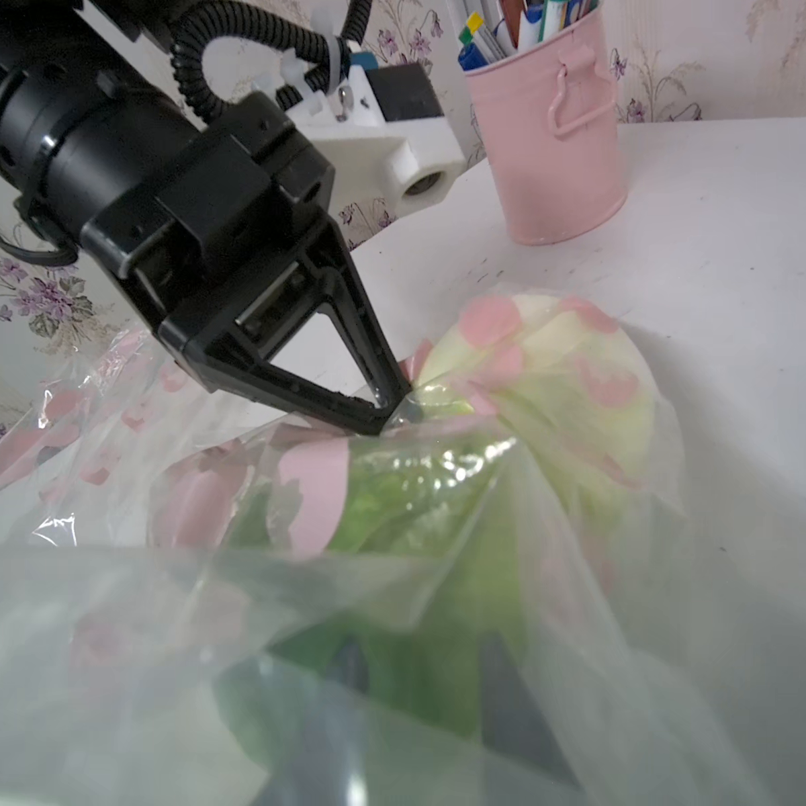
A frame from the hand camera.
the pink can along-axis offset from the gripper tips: 27.0 centimetres.
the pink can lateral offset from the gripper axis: Right by 7.7 centimetres.
